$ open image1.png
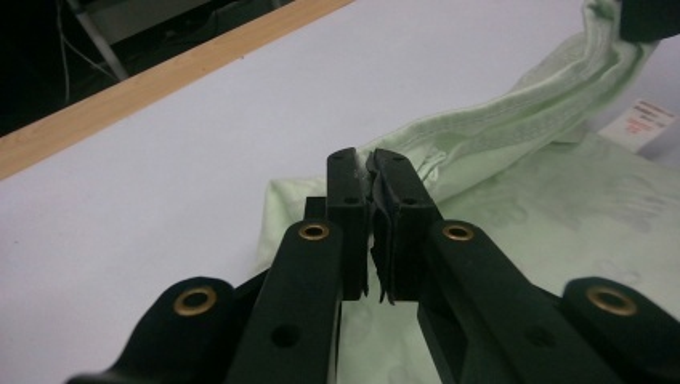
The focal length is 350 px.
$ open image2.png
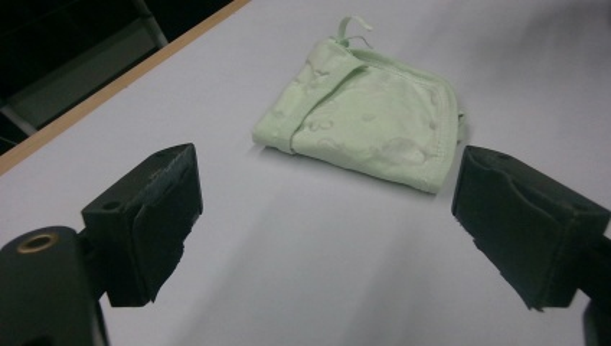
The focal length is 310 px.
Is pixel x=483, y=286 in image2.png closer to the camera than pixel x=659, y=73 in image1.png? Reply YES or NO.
YES

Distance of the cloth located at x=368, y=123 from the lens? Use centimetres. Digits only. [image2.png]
20.4

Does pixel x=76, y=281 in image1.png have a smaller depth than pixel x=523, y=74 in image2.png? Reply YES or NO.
YES

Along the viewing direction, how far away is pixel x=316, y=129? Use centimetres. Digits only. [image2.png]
21.3

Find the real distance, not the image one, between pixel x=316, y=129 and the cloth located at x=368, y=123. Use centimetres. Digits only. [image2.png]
3.5

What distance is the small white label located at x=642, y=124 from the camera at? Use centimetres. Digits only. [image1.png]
19.7

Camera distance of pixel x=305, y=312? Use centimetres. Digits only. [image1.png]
5.2

